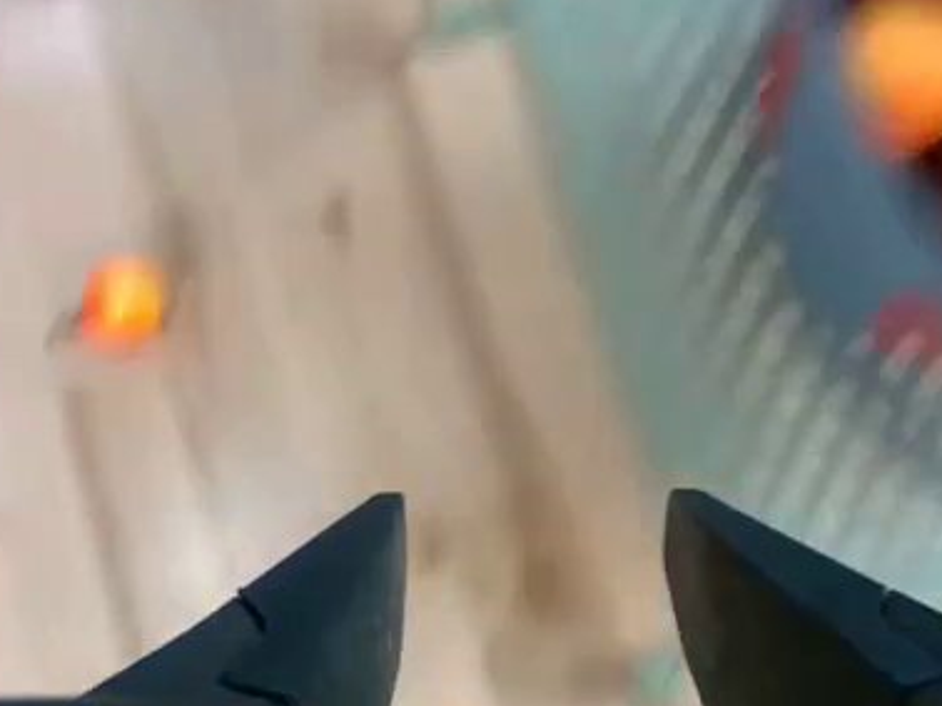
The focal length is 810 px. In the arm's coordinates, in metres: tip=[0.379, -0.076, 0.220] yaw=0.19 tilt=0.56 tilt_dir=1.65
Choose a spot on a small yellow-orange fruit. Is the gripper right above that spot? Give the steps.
Small yellow-orange fruit: pixel (925, 31)
Spot straight below the gripper: (460, 551)
Offset right in the picture ≈ 0.077 m
Offset up in the picture ≈ 0.096 m
Picture right, in the arm's axes = (cos(yaw), sin(yaw)) = (cos(0.19), sin(0.19)) = (0.982, 0.189)
Picture up, in the arm's axes = (-sin(yaw), cos(yaw)) = (-0.189, 0.982)
Move = offset right · picture right + offset up · picture up = 0.077 · (0.982, 0.189) + 0.096 · (-0.189, 0.982) = (0.057, 0.109) m
Goal = tip + move = (0.379, -0.076) + (0.057, 0.109) = (0.436, 0.033) m
Length of the move = √(0.057² + 0.109²) = 0.123 m
Lined up (within 0.02 m)? 0.123 ≥ 0.02, so no
